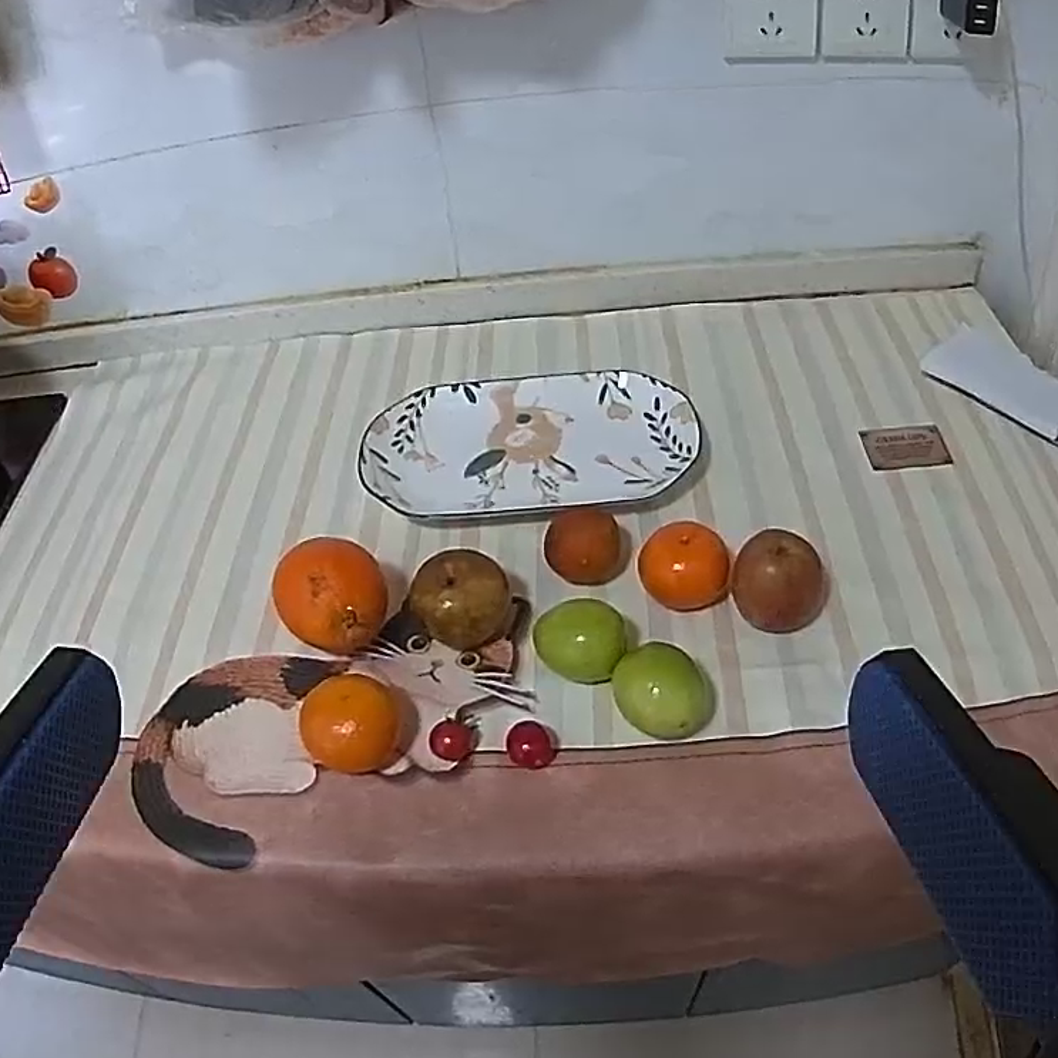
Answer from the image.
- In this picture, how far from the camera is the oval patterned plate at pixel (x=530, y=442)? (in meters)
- Approx. 0.729m.
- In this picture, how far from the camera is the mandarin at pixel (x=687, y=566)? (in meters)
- Approx. 0.568m.
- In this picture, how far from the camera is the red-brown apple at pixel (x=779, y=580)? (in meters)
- Approx. 0.534m.
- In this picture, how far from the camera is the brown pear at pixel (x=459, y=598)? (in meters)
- Approx. 0.558m.
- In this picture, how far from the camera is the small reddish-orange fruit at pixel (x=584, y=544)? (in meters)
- Approx. 0.597m.
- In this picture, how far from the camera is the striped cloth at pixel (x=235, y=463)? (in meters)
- Approx. 0.765m.
